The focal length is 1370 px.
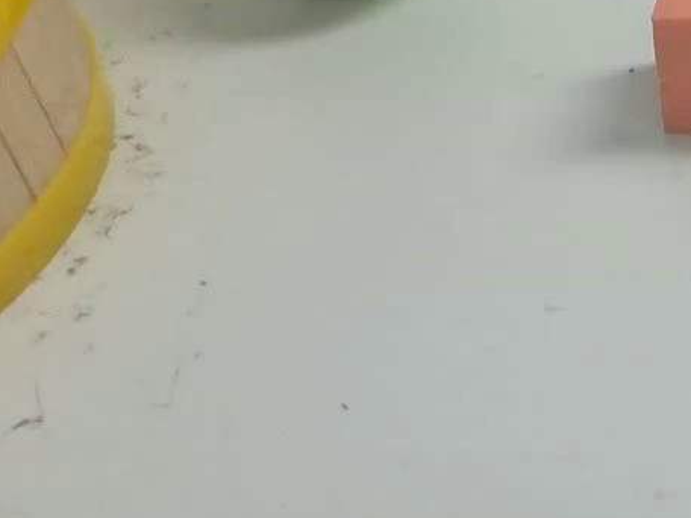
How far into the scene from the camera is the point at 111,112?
407 mm

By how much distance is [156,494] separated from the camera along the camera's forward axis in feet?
0.974

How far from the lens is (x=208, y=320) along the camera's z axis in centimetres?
33.4

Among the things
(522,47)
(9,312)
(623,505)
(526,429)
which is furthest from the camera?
(522,47)

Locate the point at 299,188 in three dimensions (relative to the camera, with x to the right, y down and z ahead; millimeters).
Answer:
(-12, -18, 364)

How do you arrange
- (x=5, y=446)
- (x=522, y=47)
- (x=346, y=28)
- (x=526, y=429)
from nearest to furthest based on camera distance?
1. (x=526, y=429)
2. (x=5, y=446)
3. (x=522, y=47)
4. (x=346, y=28)

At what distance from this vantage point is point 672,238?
12.36 inches

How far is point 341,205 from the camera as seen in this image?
0.354m

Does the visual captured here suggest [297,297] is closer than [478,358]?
No

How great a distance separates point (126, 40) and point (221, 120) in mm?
64

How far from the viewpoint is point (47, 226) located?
365mm

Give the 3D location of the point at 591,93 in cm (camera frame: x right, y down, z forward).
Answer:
(6.6, -4.5, 36.3)

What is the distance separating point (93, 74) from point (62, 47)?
22 millimetres

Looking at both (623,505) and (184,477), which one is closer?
(623,505)

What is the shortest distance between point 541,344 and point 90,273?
0.403 ft

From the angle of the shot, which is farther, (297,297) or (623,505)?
(297,297)

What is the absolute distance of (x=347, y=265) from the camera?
336 millimetres

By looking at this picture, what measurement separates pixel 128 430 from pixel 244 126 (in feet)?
0.360

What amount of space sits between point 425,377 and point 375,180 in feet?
0.242

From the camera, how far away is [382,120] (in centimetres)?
37.8

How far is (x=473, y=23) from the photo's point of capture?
0.401 meters

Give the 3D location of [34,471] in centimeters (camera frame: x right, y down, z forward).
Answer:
(-6.7, 4.6, 31.1)

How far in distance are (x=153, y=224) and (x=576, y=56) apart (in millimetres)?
123
